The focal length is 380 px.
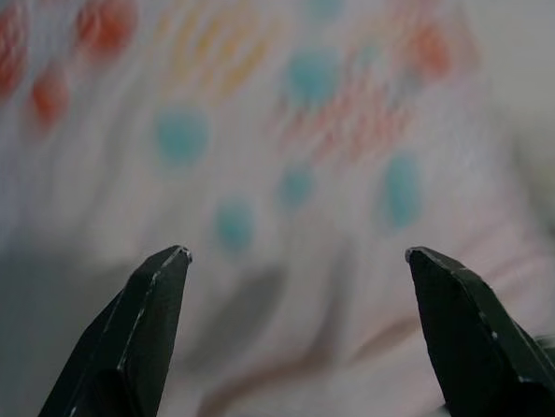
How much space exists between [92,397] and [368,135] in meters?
0.140

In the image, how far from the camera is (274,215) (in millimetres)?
157

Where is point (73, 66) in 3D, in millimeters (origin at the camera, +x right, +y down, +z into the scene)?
(-84, -59, 155)

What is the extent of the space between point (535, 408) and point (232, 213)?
0.113 metres

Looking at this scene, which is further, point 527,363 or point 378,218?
point 378,218

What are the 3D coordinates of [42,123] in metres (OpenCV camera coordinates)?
(-0.096, -0.034, 0.152)

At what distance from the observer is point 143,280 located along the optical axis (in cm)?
8.3

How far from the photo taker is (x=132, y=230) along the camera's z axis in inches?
5.76

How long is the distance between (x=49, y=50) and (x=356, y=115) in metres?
0.133

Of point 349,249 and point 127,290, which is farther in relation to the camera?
point 349,249

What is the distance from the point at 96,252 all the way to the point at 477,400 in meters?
0.130

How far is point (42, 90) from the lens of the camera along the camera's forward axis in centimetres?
15.5

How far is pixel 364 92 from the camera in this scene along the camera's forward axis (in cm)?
16.6

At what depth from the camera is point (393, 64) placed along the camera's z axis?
0.565 feet

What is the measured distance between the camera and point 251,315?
0.156 meters

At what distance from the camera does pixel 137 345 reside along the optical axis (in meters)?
0.074

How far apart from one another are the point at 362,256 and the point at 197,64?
10.5cm

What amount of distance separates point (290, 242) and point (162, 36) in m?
0.099

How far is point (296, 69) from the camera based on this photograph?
15.9cm

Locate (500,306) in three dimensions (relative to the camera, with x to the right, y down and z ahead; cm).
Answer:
(4.7, 2.1, 7.9)
